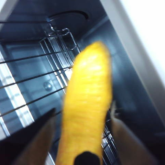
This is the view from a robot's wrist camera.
the corn at (87, 113) z-depth - 5 inches
the spot at (75, 118) range from camera - 5 inches
the spot at (157, 66) camera range - 3 inches
nearer to lens (the spot at (68, 119) / the spot at (41, 138)) - The spot at (41, 138)
the spot at (125, 11) depth from viewpoint - 3 inches
the spot at (77, 22) z distance from camera - 10 inches
depth of the spot at (139, 142) - 3 inches
